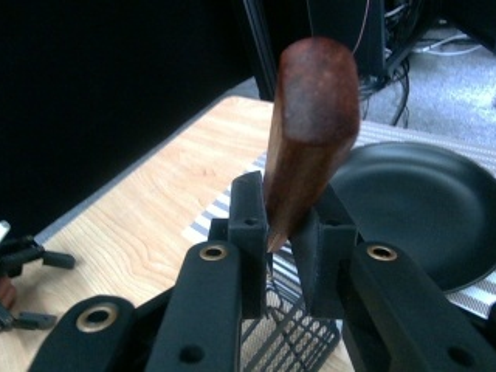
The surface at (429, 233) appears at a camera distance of 339 mm.
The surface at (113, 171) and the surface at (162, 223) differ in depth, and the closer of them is the surface at (162, 223).
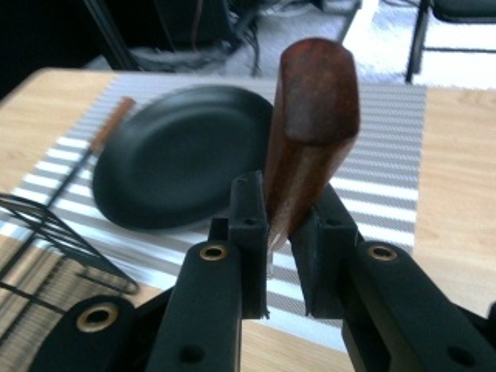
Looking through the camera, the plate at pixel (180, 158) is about 374 mm away.
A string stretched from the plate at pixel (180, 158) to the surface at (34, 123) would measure 294 mm.
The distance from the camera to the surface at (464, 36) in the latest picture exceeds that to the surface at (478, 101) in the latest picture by 979 mm.
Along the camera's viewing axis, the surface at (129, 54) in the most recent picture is 1466 mm out.
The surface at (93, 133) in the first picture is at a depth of 1100 mm.
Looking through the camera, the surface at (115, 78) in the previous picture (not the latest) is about 1104 mm away.
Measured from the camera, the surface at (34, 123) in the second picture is 510 mm away.
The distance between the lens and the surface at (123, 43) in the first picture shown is 1091 mm.
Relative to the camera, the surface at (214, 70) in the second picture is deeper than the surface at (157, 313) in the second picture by 1436 mm.
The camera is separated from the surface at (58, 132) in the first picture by 1017 mm.
